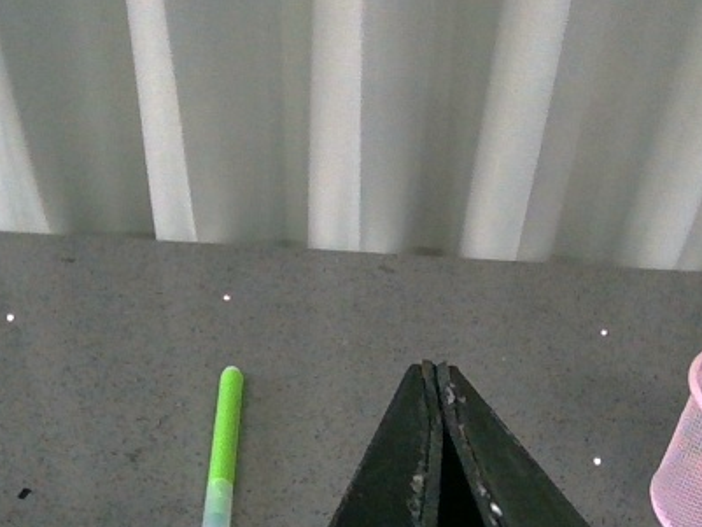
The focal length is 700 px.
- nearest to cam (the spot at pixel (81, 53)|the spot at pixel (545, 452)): the spot at pixel (545, 452)
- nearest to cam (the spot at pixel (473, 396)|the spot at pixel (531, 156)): the spot at pixel (473, 396)
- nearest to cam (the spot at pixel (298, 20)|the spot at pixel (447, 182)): the spot at pixel (298, 20)
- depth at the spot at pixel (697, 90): 57 cm
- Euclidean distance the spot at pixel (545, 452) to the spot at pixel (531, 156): 25 cm
